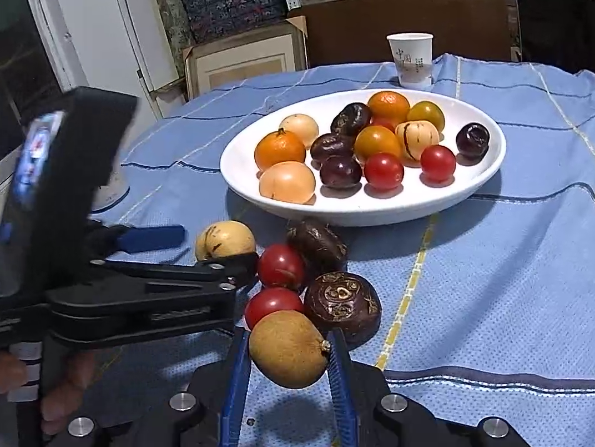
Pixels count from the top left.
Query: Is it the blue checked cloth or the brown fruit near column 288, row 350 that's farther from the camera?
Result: The blue checked cloth is deeper.
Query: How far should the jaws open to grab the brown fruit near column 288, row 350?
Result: 1.0 inches wide.
